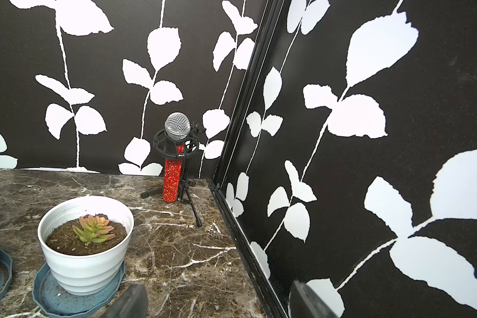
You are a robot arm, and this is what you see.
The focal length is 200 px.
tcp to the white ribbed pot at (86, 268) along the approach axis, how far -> 14.0 cm forward.
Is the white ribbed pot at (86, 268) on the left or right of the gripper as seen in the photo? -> Looks like left.
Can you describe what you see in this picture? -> A small succulent in a white pot on a blue saucer and a microphone with a red glittery handle on a stand sit on a brown marbled surface, in front of black walls with a white leaf pattern.
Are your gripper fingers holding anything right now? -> No, nothing is being held between them.
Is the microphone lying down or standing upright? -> Standing upright
